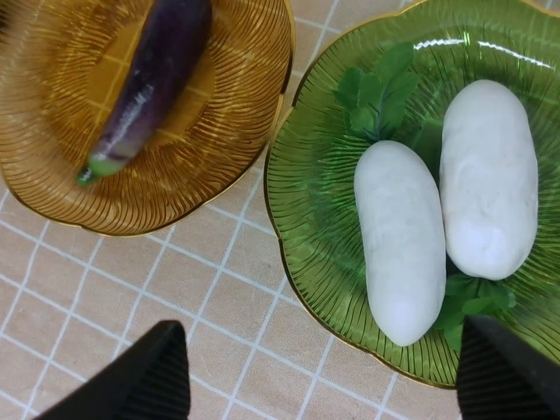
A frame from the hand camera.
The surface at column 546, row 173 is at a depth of 34.9 centimetres.
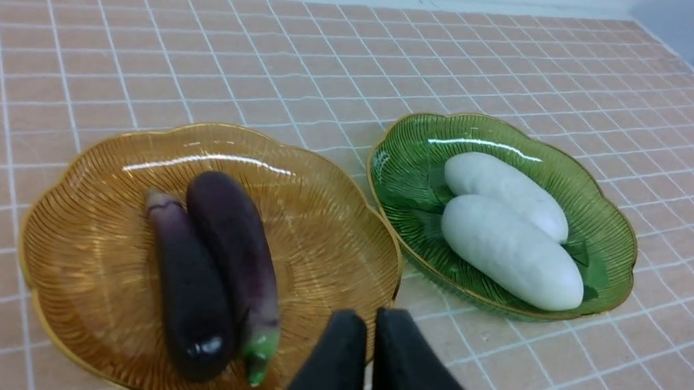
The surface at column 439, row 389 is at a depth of 8.5 centimetres.
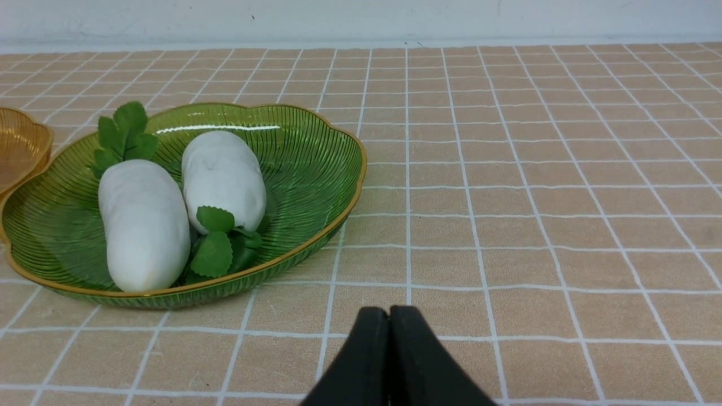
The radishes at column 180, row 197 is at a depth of 33.6 centimetres.
